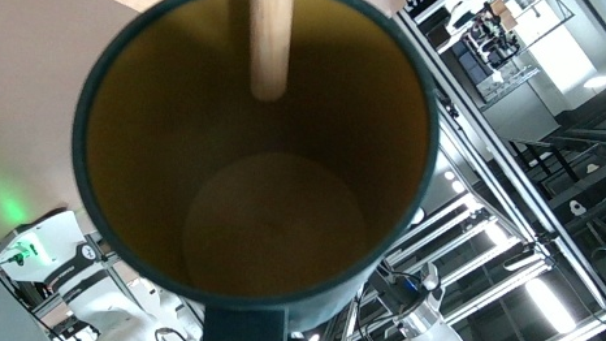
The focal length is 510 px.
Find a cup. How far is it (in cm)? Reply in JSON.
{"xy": [260, 210], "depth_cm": 20.0}
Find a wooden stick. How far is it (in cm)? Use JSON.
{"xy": [268, 31], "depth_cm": 11.9}
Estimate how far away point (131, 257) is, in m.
0.109
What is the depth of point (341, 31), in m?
0.129
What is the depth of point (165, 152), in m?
0.162
